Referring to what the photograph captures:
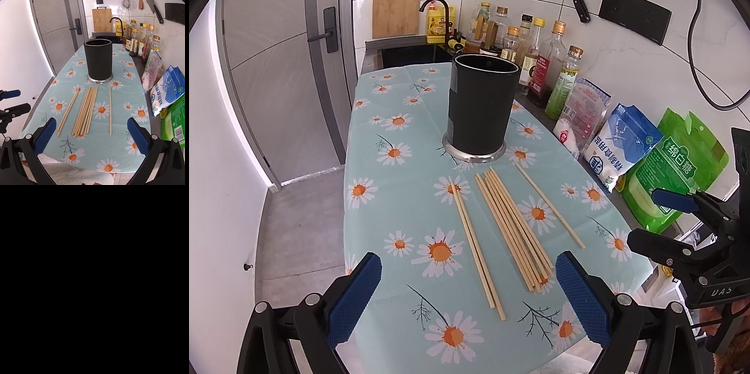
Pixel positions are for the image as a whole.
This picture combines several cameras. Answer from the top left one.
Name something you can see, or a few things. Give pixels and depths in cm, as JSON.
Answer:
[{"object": "black cylindrical utensil holder", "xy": [99, 61], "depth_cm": 29.8}]

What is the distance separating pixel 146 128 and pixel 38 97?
1.777m

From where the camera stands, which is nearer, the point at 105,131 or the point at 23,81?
the point at 105,131

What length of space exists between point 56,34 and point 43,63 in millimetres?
654

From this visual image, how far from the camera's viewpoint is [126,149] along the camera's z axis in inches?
7.33

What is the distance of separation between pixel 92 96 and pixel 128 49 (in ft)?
1.663

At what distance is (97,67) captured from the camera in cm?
31.7

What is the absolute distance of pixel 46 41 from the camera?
1244 mm

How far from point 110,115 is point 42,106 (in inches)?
10.41

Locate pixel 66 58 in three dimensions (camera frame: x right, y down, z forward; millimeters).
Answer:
(-487, -644, 1494)

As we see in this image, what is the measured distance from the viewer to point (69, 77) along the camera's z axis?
42.1 cm

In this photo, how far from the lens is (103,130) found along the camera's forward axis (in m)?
0.235

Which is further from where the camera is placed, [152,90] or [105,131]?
[152,90]

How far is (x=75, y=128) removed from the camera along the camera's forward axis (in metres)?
0.243

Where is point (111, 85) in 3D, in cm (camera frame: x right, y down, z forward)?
(7.8, -2.8, 35.0)

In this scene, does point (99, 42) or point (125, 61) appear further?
point (125, 61)

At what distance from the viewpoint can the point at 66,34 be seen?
3.738 ft

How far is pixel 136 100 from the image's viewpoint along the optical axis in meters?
0.288
